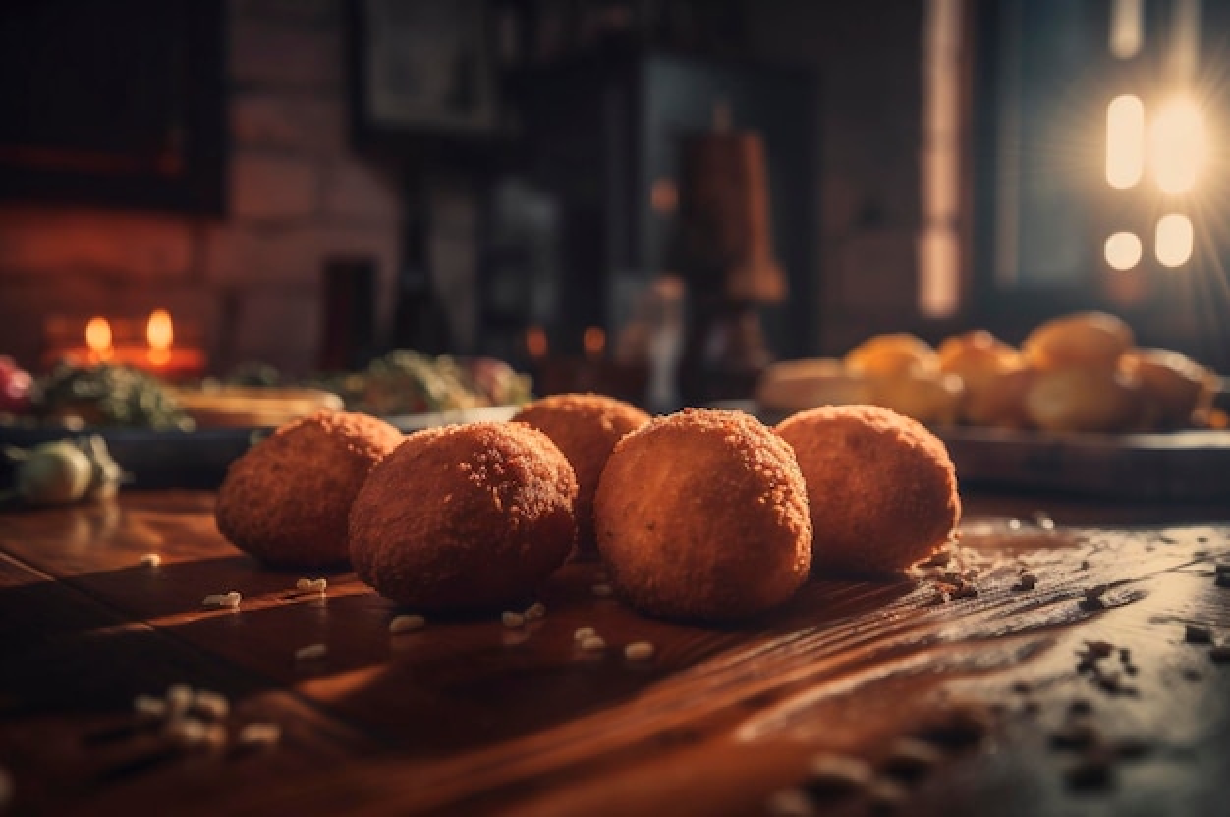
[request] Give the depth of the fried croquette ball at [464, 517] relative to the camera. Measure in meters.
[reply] around 0.35m
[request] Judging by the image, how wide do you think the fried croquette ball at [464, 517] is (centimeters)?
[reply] around 5cm
